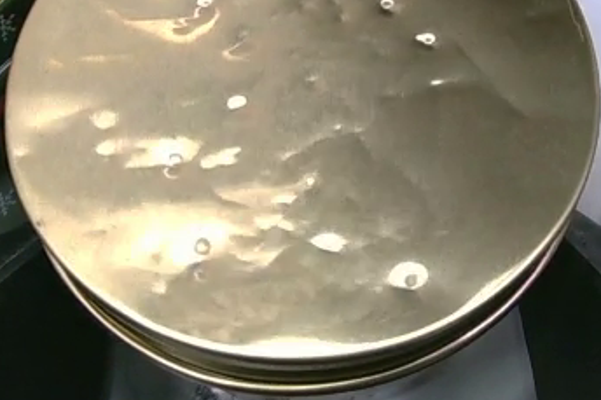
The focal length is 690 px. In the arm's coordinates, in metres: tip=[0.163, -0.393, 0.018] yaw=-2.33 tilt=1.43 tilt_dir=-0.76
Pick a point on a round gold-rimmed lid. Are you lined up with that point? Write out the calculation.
Round gold-rimmed lid: at (303, 121)
Where the gripper would land if lowered vertically: (330, 199)
Error right in the picture ≈ -0.004 m
Error up in the picture ≈ -0.016 m, after correcting for the viewing angle (in raw pixels, the point is above the landing spot)
Picture right, in the arm's axes = (cos(yaw), sin(yaw)) = (cos(-2.33), sin(-2.33)) = (-0.688, -0.725)
Picture up, in the arm's axes = (-sin(yaw), cos(yaw)) = (0.725, -0.688)
Move = error right × picture right + error up × picture up = -0.004 × (-0.688, -0.725) + (-0.016) × (0.725, -0.688) = (-0.009, 0.014) m
Goal = tip + move = (0.163, -0.393) + (-0.009, 0.014) = (0.154, -0.379) m
Length of the move = √((-0.009)² + 0.014²) = 0.017 m
Lined up (within 0.02 m)? 0.017 < 0.02, so yes
